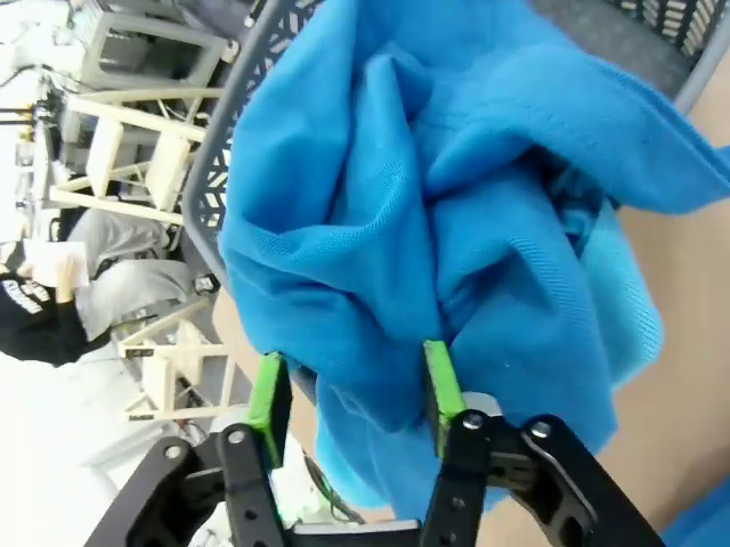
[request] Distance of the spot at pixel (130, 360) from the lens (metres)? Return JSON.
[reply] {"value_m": 2.823}
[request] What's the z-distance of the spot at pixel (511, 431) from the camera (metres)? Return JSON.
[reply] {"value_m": 0.099}
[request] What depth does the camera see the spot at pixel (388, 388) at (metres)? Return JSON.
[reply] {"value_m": 0.146}
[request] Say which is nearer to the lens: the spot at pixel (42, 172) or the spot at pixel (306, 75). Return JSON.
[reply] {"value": "spot at pixel (306, 75)"}
